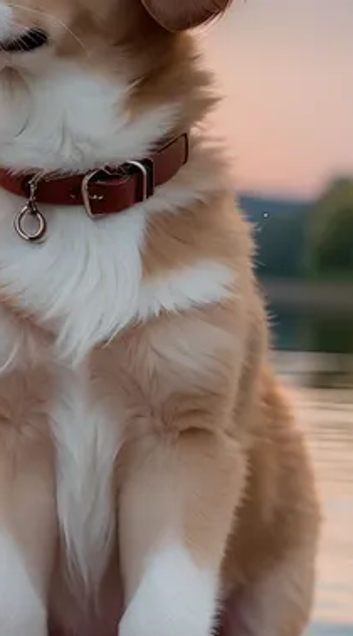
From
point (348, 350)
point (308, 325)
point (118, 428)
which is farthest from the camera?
point (308, 325)

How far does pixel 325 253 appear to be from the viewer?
158 ft

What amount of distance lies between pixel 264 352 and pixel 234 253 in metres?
0.36

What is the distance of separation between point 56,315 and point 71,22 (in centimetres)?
52

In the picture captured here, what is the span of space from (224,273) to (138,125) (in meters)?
0.32

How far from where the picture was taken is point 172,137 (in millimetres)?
3405

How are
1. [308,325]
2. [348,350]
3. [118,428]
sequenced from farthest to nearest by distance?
[308,325], [348,350], [118,428]

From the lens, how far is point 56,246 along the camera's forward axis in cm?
331

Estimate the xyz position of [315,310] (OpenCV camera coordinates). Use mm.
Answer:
(2165, -114, 28949)

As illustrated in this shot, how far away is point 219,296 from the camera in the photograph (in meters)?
3.28

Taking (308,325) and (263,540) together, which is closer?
(263,540)

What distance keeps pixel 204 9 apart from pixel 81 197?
0.40 metres

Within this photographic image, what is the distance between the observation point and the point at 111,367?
126 inches

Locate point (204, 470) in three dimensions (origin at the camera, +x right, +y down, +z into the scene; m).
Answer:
(0.05, 0.27, 3.21)

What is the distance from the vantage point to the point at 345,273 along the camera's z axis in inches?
1841

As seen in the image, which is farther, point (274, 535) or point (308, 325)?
point (308, 325)

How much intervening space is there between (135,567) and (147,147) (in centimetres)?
76

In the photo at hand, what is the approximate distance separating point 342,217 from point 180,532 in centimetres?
4694

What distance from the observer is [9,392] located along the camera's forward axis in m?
3.26

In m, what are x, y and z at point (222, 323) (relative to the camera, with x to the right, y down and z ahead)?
(0.08, 0.01, 3.26)

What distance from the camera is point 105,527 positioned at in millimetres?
3316

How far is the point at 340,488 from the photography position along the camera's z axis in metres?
6.81
